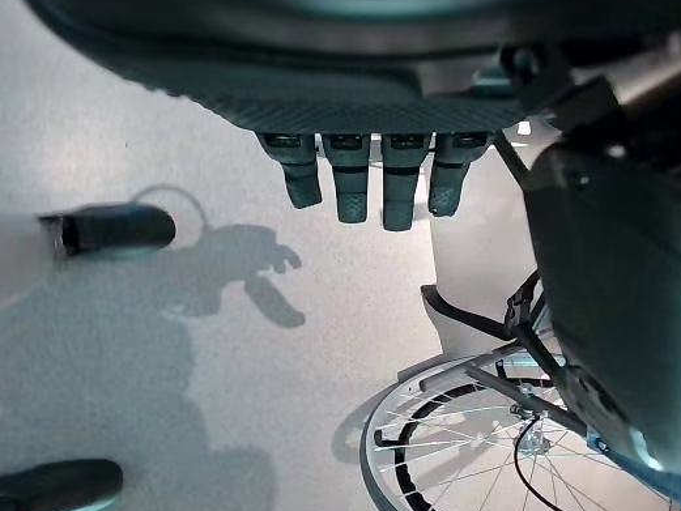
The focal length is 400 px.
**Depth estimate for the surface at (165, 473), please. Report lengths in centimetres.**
57.9 cm.

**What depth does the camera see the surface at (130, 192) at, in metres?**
Looks like 0.556 m.

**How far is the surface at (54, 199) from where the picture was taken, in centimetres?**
I'd say 53.5 cm.

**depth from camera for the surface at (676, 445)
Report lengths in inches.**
Looks like 2.6 in.

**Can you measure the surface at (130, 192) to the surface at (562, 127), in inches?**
Around 23.1 in.

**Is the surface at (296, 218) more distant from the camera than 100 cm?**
no

